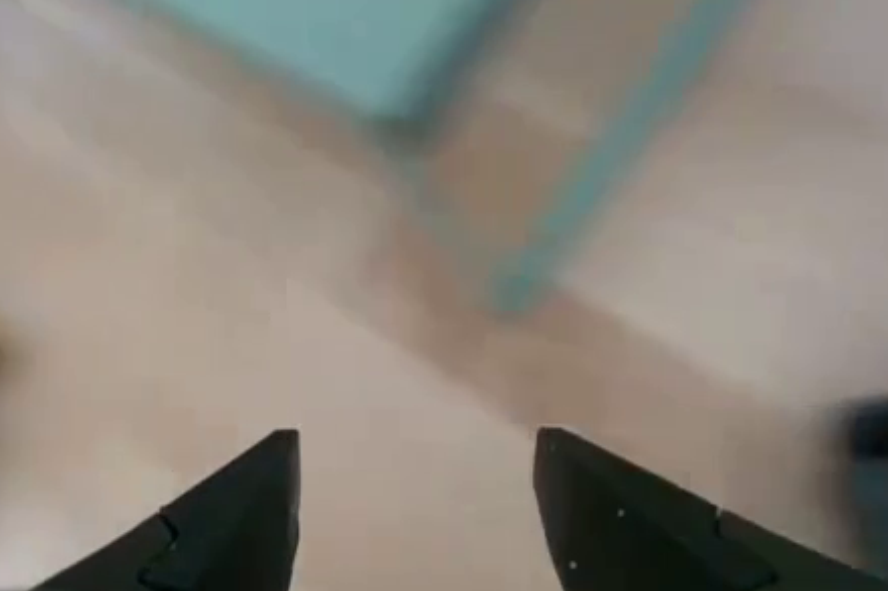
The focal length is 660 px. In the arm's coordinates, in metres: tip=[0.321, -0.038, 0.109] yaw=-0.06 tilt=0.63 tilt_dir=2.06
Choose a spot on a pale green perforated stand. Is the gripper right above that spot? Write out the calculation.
Pale green perforated stand: pixel (378, 45)
Where the gripper would land: (526, 458)
Error right in the image ≈ -0.050 m
Error up in the image ≈ 0.162 m
Image right, in the arm's axes = (cos(yaw), sin(yaw)) = (cos(-0.06), sin(-0.06)) = (0.998, -0.060)
Image up, in the arm's axes = (-sin(yaw), cos(yaw)) = (0.060, 0.998)
Move = error right × image right + error up × image up = -0.050 × (0.998, -0.060) + 0.162 × (0.060, 0.998) = (-0.040, 0.165) m
New position = tip + move = (0.321, -0.038) + (-0.040, 0.165) = (0.281, 0.127) m
Length of the move = √((-0.040)² + 0.165²) = 0.170 m
Lined up (within 0.02 m)? 0.170 ≥ 0.02, so no
